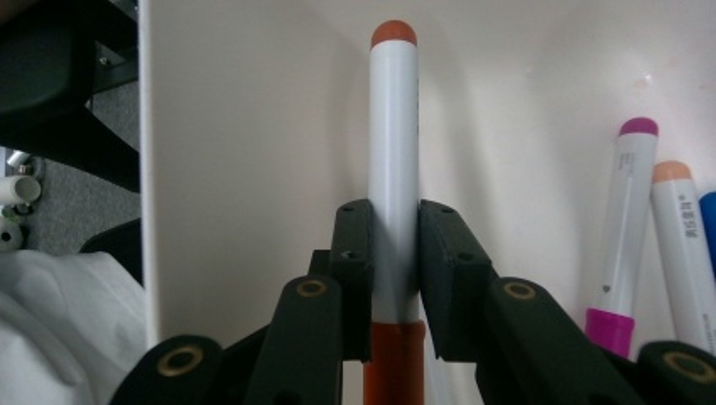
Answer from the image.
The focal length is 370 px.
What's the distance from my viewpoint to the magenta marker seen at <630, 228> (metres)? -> 0.15 metres
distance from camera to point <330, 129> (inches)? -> 6 inches
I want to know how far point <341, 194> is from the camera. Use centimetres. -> 16 centimetres
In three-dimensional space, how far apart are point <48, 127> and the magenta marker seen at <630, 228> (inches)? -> 16 inches
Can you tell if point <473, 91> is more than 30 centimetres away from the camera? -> Nope
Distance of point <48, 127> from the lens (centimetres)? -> 31 centimetres
